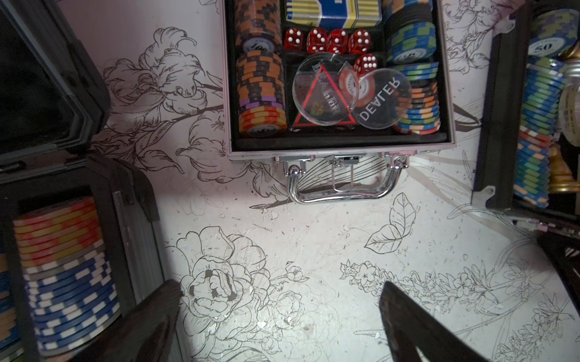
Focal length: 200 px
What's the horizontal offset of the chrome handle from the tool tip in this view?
71 millimeters right.

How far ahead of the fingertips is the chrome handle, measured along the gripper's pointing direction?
105 millimeters.

